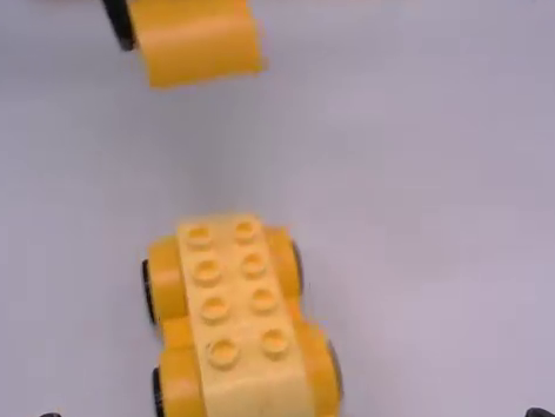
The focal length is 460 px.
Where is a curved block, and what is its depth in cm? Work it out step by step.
Location: (199, 46)
Opposite edges: (135, 37), (255, 17)
Size in pixels = sqrt((255 - 135)**2 + (37 - 17)**2) = 122 px
True size ~ 3.3 cm
Depth = focal length * true size / size in pixels = 460 * 3.3 / 122 = 12.4 cm
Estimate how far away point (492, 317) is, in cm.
20.7
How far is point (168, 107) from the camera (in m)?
0.289
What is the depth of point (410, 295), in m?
0.211
